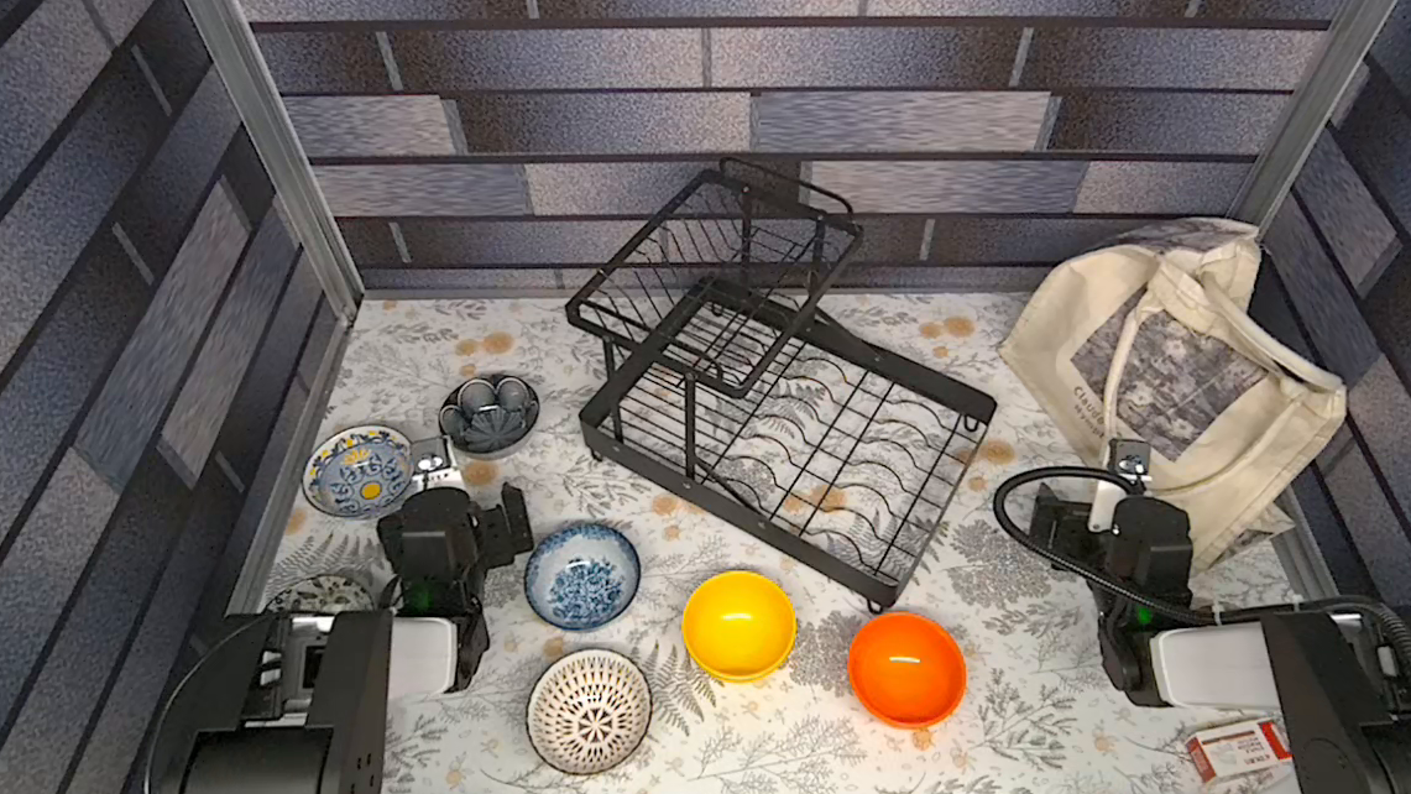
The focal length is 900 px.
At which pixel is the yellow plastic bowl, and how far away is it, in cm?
(737, 626), 91.0 cm
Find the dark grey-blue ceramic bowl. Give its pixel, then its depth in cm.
(484, 412), 108.2 cm
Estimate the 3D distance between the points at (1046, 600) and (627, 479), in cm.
48.1
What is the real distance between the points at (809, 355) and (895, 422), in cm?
14.7
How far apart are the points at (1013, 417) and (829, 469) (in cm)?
24.9
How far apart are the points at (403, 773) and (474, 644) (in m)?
0.218
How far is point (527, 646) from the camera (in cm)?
92.1
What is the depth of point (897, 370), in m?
1.082
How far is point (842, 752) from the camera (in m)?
0.852
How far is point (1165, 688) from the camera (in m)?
0.679
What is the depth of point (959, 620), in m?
0.940
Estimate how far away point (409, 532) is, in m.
0.726
